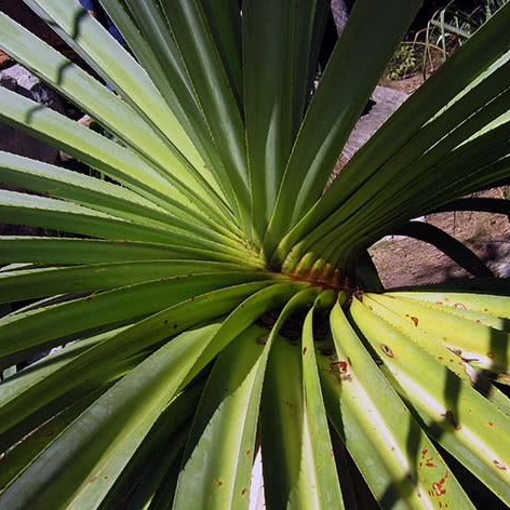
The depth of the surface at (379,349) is 1.51 m.
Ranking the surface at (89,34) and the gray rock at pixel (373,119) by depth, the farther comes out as the gray rock at pixel (373,119).
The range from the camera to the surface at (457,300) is 1.58 m.
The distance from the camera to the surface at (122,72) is 1.67 m.
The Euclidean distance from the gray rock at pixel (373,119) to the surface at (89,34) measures 1.98 m.
